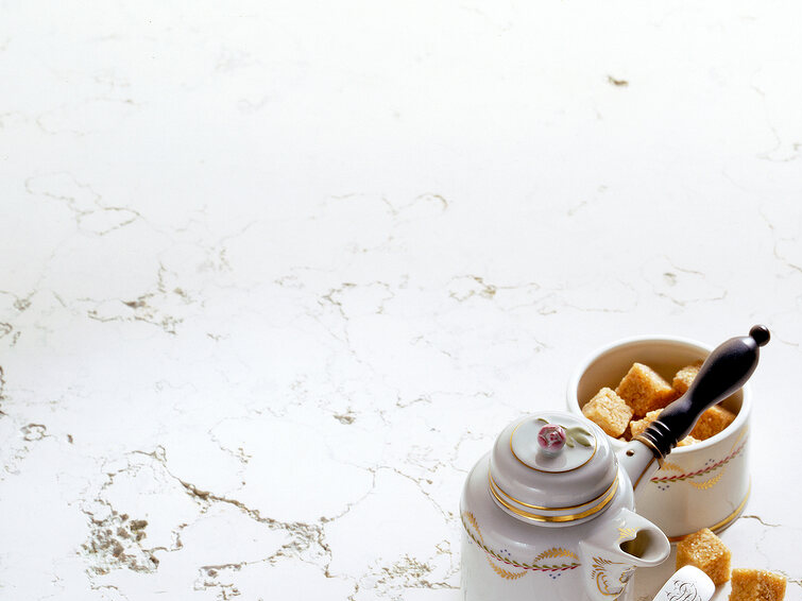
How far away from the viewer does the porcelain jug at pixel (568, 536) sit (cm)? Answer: About 69.2 cm.
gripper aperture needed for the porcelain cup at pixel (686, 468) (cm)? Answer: About 6.1 cm.
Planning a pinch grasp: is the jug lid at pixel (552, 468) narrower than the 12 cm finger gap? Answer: Yes.
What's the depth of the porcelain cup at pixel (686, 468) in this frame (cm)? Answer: About 78.3 cm.
